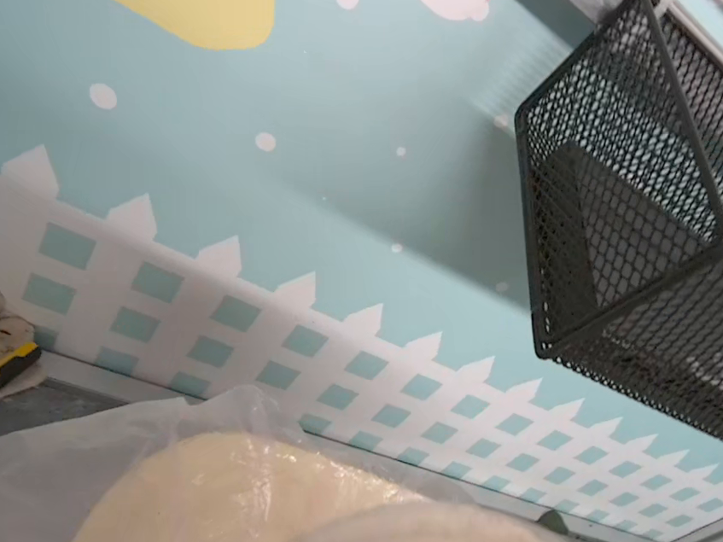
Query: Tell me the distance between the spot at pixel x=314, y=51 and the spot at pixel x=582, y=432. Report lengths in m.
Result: The distance is about 0.466 metres.
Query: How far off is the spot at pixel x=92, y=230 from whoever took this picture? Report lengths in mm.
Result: Roughly 412 millimetres from the viewpoint.
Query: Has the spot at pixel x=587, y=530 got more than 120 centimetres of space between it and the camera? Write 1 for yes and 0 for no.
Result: 0
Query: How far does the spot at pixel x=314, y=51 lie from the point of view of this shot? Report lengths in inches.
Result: I'd estimate 12.9 inches.
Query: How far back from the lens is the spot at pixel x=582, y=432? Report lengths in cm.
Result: Looks like 59.1 centimetres.
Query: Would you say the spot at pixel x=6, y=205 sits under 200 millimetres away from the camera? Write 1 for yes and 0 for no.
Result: 0
